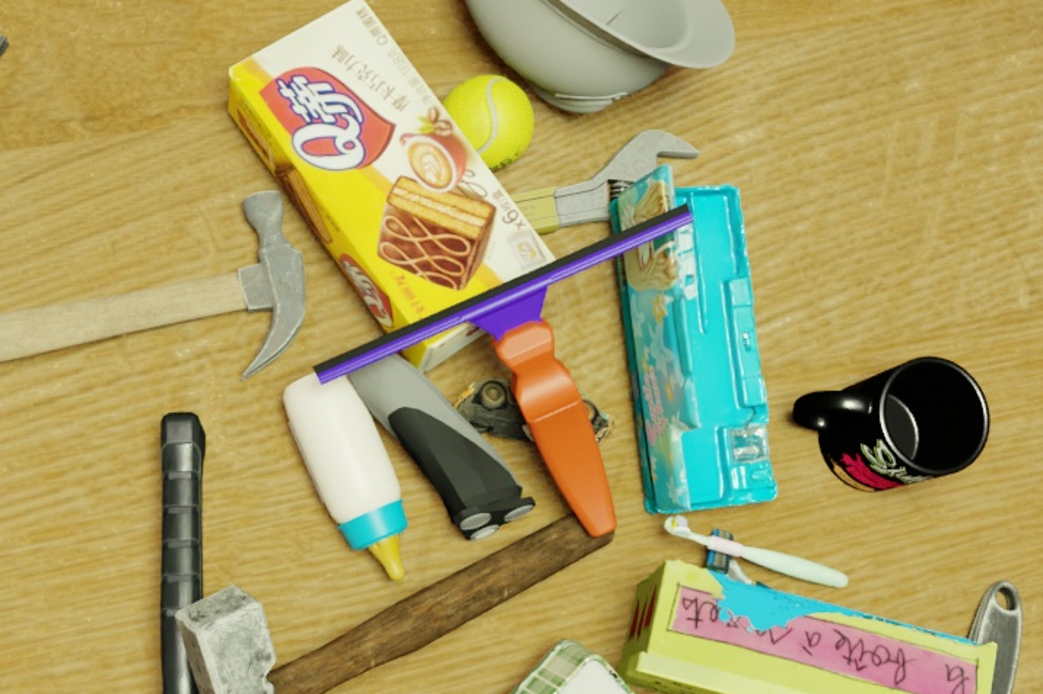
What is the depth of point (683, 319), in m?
0.854
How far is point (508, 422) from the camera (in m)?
0.894
